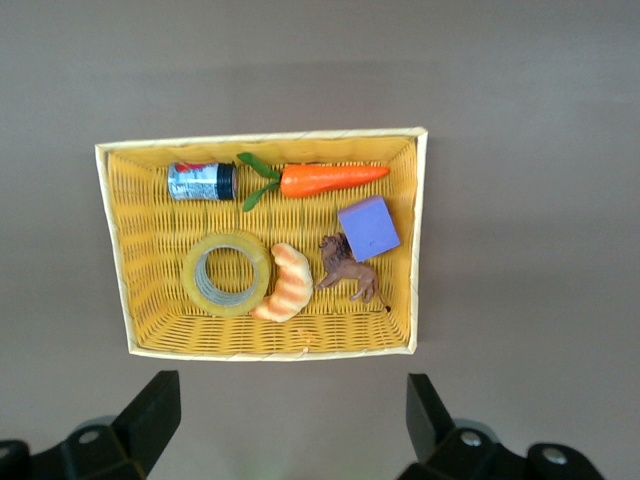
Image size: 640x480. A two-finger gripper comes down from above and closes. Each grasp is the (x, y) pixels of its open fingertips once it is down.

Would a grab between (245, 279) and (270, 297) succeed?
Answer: Yes

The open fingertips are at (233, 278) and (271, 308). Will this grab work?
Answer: Yes

